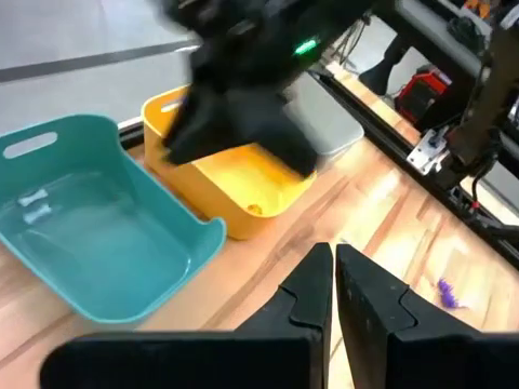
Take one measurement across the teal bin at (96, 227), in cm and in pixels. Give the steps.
Actual size ≈ 13.9 cm
Edge pixels: (30, 267), (129, 157)
Size in pixels = √((129 - 30)² + (267 - 157)²) = 148 px
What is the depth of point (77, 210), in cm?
36.8
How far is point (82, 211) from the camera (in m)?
0.370
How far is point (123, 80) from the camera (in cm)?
172.3
